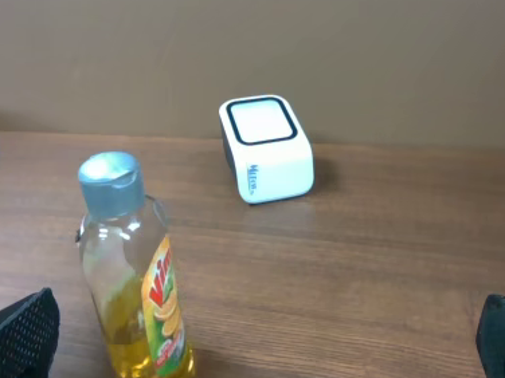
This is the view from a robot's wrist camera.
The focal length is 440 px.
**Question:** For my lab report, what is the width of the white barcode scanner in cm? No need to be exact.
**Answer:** roughly 9 cm

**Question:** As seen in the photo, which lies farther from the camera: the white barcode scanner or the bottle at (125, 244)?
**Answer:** The white barcode scanner is deeper.

